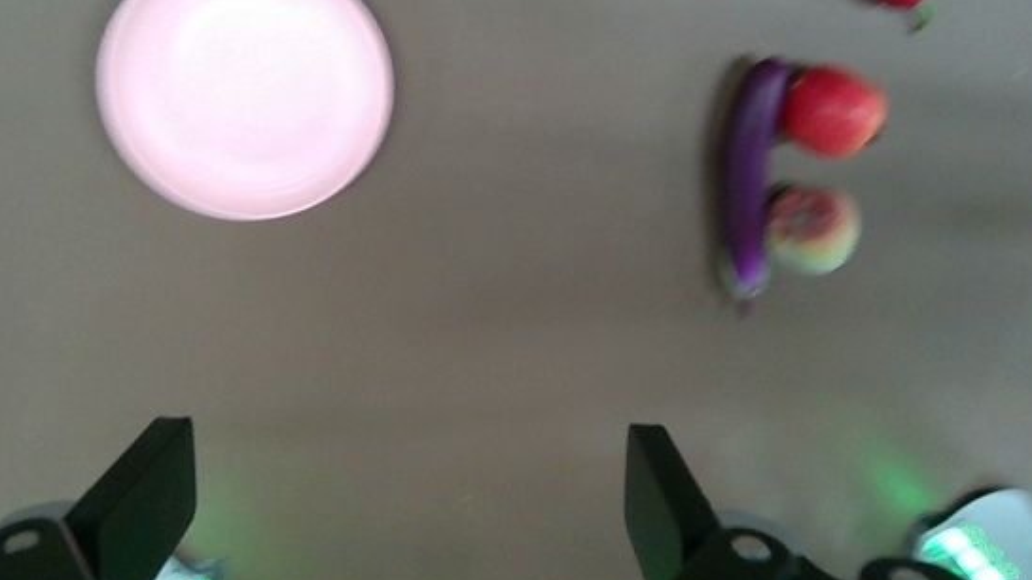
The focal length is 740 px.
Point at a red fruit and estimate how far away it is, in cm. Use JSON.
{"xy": [834, 112], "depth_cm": 58.9}
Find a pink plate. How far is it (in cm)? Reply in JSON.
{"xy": [245, 76], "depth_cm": 54.0}
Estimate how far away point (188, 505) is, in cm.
14.7
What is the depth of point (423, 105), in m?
0.580
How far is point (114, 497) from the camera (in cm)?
11.7
